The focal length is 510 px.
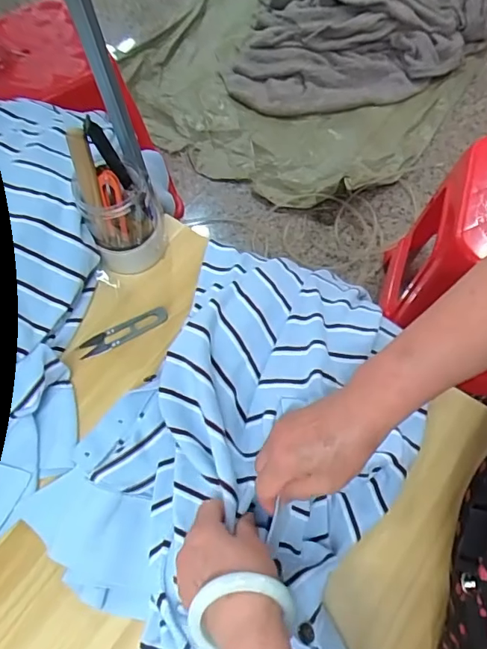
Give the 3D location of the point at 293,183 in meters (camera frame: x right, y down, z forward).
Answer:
(0.151, -0.422, 1.537)

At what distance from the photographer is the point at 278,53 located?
172.9 cm

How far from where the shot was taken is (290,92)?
167.8cm

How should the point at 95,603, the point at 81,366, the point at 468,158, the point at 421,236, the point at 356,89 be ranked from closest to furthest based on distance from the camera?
the point at 95,603 → the point at 81,366 → the point at 468,158 → the point at 421,236 → the point at 356,89

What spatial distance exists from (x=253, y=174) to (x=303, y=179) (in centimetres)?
15.4

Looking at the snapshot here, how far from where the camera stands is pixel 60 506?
0.475 m

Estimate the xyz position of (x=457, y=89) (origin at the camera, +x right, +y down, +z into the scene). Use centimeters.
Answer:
(71.1, -78.0, 170.3)

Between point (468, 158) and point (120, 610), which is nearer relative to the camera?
point (120, 610)

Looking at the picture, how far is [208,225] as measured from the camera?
1482 mm

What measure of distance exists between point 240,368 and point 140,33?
179.5 centimetres

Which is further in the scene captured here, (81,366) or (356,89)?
(356,89)

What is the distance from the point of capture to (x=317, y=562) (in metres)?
0.420

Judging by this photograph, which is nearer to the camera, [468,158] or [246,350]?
[246,350]

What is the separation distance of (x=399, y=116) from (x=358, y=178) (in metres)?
0.378

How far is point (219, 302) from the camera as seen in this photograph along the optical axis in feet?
1.736

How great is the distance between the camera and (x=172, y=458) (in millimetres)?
475

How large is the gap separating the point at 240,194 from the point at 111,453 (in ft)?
3.866

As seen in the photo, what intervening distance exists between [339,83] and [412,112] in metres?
0.254

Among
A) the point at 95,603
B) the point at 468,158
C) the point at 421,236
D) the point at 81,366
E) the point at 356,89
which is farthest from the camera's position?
the point at 356,89

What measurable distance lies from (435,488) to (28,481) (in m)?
0.387

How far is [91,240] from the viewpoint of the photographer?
0.550 m

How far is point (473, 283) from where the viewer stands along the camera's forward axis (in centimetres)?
33.1

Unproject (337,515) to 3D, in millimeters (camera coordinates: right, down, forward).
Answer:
(85, 174, 465)
